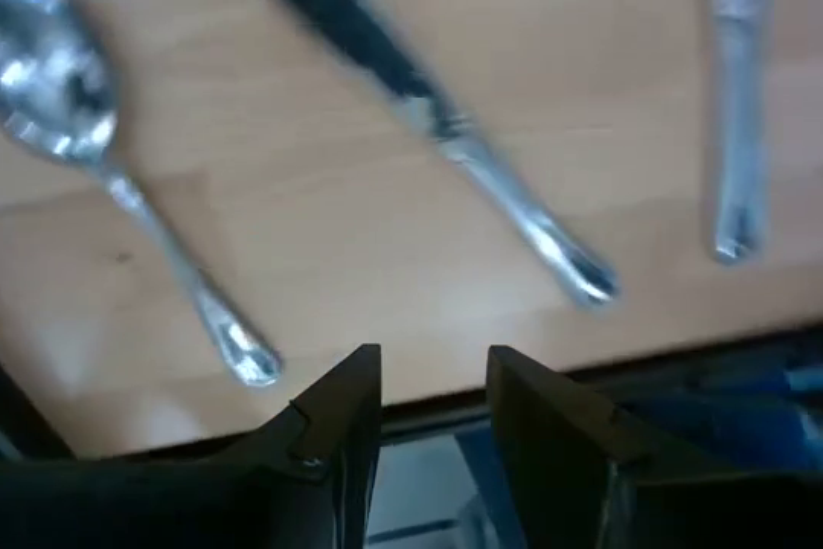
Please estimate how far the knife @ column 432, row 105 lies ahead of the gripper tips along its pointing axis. The knife @ column 432, row 105 is 8.2 centimeters ahead.
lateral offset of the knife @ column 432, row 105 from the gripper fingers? Probably 1.0 centimeters to the right.
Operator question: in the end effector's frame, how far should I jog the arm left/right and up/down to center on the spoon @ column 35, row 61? Shift 11.2 centimeters to the left and 6.7 centimeters up.
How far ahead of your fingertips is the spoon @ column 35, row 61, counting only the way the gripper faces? Approx. 6.3 centimeters.
